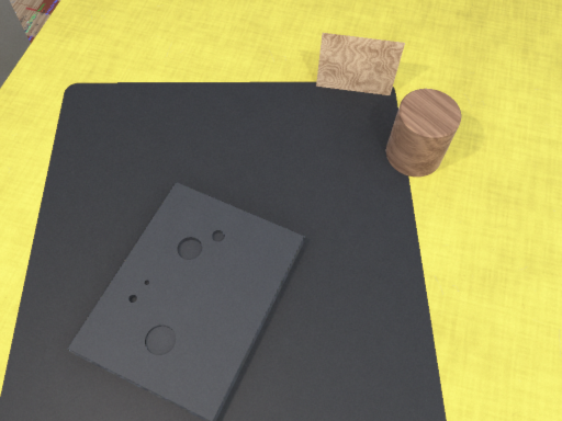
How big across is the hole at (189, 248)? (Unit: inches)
0.8
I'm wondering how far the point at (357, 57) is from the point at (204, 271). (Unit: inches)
9.3
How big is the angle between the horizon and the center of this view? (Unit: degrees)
61
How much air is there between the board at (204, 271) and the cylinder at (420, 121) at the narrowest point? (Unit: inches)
4.4
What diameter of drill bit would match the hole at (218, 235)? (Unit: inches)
0.4
